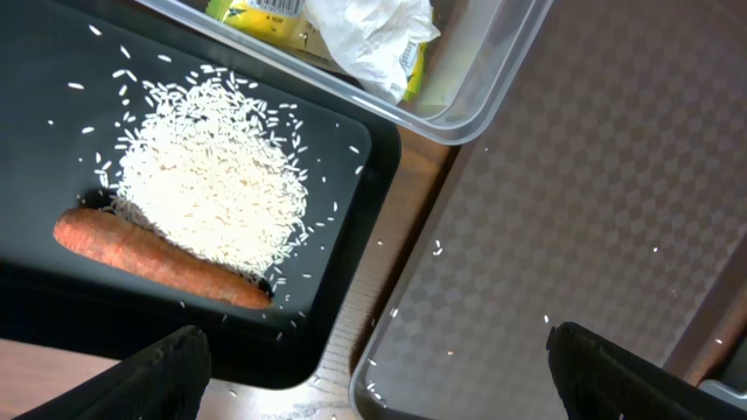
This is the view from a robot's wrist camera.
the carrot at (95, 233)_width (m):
0.023
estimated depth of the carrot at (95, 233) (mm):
208
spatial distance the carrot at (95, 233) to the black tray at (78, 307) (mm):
66
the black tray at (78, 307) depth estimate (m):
0.238
